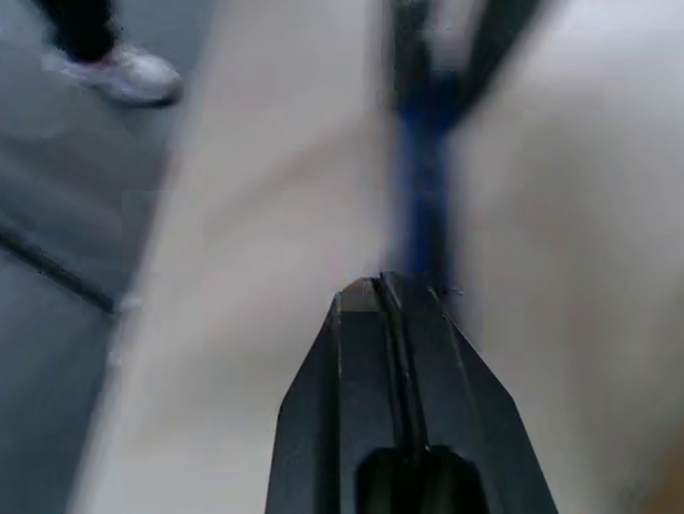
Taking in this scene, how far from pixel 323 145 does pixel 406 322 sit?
7.7cm

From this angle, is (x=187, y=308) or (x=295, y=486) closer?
(x=295, y=486)

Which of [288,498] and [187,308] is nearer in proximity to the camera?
[288,498]

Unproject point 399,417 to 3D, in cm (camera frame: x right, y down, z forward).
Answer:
(0.7, 1.9, 6.0)

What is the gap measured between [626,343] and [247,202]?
3.84 inches

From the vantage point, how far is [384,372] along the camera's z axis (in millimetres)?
65

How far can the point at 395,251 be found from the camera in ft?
0.391

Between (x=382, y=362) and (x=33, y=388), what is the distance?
3.028ft

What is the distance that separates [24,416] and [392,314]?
0.924 meters

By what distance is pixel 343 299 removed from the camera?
0.248 feet

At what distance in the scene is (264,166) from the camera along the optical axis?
0.133 m

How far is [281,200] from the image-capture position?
0.128m

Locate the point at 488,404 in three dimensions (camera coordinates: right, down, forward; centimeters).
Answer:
(1.9, 1.9, 6.3)

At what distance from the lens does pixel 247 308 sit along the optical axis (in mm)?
113

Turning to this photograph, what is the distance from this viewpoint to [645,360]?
0.367ft

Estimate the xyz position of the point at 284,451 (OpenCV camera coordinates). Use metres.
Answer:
(-0.007, 0.023, 0.060)

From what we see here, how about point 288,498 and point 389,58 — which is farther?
point 389,58

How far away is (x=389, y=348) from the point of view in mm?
68

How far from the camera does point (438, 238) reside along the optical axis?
0.373 ft

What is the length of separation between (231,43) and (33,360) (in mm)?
852
